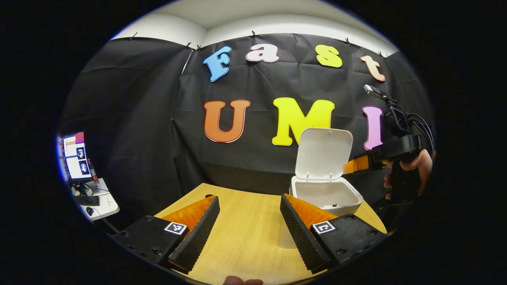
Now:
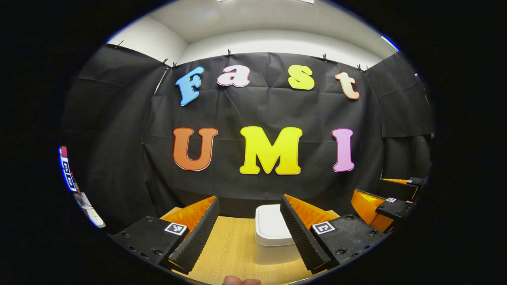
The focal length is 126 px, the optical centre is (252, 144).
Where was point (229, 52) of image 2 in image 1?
[253, 33]
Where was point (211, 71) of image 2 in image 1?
[238, 49]
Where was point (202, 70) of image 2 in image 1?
[229, 49]
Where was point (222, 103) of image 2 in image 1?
[253, 76]
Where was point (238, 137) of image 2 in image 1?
[270, 108]
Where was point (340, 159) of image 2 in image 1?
[370, 137]
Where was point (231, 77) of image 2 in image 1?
[260, 54]
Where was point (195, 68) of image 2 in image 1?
[221, 48]
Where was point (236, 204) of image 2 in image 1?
[267, 178]
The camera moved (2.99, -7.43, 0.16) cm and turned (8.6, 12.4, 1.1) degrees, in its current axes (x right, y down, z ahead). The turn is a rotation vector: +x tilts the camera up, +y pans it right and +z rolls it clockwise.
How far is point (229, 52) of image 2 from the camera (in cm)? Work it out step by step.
Same point in image 1: (253, 33)
Lens distortion: too large to triangulate
Depth by eye ≈ 74.7 cm
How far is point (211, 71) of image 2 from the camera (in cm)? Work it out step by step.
Same point in image 1: (238, 49)
Lens distortion: too large to triangulate
Depth by eye ≈ 73.2 cm
